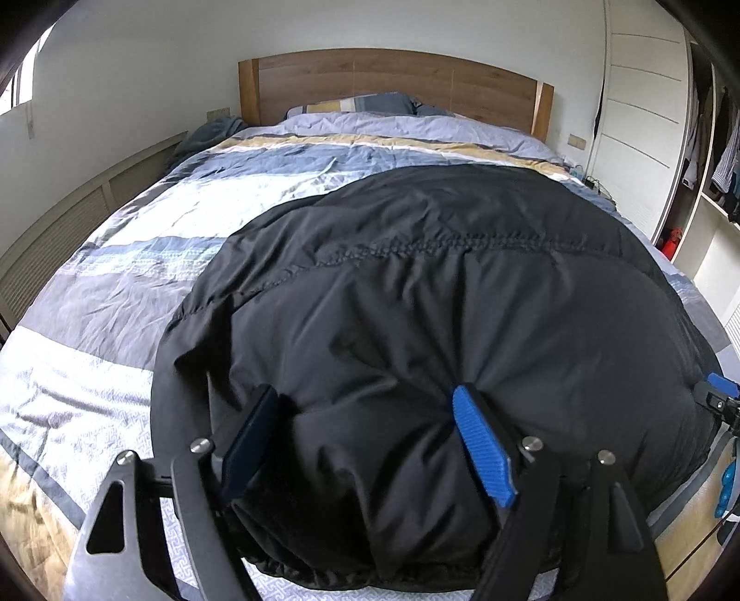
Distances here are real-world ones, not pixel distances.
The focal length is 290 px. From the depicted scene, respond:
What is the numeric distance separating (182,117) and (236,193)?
4.710 ft

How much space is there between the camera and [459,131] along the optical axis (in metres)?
1.039

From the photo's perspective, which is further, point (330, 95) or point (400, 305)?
point (330, 95)

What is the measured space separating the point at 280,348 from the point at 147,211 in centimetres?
64.9

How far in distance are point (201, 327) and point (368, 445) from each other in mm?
112

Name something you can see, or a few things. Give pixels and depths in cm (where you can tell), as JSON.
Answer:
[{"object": "white wardrobe", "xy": [643, 115]}, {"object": "wooden headboard", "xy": [393, 78], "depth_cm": 112.1}, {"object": "bed", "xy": [138, 259], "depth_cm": 34.7}, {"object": "low panelled wall ledge", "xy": [60, 240]}, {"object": "black puffy jacket", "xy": [416, 286], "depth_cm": 13.5}]

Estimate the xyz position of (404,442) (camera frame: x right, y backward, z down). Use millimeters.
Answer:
(14, -97, 49)

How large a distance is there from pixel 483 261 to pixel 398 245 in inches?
1.83

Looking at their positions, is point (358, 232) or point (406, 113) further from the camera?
point (406, 113)

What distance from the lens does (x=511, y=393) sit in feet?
0.354

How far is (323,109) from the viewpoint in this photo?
1.167m

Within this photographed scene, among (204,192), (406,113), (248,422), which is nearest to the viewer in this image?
(248,422)

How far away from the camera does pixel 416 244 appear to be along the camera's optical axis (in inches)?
5.82

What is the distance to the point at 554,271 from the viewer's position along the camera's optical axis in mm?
129

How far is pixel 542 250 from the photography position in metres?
0.138

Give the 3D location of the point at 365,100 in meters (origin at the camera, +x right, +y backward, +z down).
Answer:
(-0.005, -1.157, -1.075)

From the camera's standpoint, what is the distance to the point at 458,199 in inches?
6.48

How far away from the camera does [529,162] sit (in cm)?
96.6
